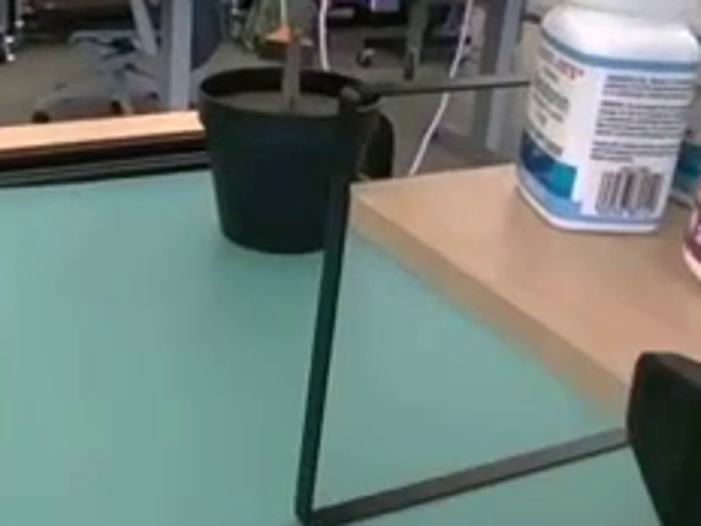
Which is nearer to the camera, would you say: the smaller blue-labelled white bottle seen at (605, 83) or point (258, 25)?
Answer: The smaller blue-labelled white bottle seen at (605, 83)
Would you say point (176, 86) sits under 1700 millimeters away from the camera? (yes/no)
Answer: No
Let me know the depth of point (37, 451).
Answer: 40.3 centimeters
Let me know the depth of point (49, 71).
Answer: 366.9 centimeters
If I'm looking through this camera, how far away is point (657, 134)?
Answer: 29.9 centimeters
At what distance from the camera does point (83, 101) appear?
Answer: 331.1 centimeters
